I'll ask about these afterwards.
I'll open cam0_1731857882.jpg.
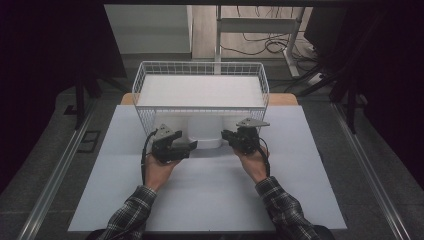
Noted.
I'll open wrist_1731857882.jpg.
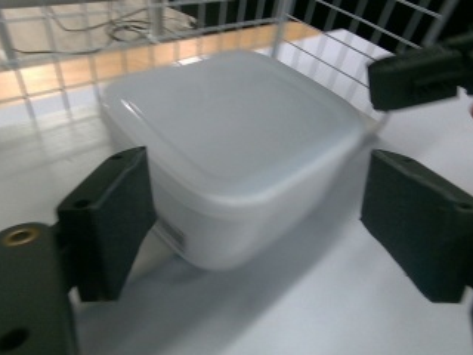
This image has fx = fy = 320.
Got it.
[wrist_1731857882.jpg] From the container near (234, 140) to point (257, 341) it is 10.6 cm.
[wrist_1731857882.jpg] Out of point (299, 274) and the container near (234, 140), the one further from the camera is point (299, 274).
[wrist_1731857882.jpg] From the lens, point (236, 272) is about 19.3 cm away.
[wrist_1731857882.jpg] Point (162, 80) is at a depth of 20.2 cm.
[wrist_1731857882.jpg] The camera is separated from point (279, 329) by 17.3 cm.
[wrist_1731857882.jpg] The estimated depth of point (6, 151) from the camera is 21.4 cm.
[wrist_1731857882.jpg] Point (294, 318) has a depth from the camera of 17.8 cm.
